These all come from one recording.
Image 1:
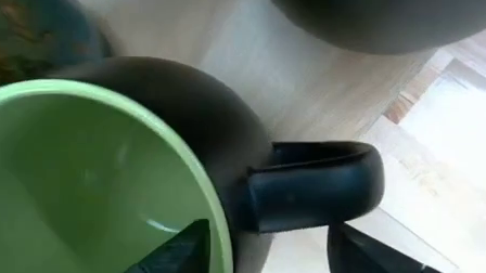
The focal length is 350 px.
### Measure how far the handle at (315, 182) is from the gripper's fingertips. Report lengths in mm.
That's about 33 mm.

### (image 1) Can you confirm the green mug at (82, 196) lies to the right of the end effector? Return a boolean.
False

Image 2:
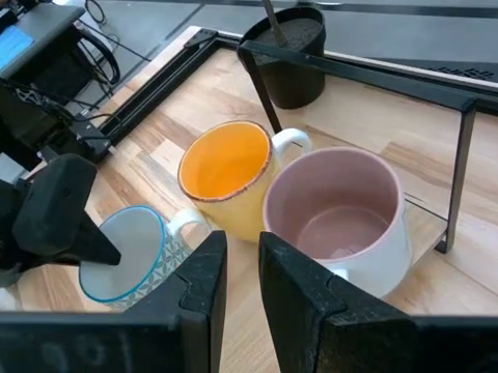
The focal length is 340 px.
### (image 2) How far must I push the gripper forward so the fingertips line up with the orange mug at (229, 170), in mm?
225 mm forward.

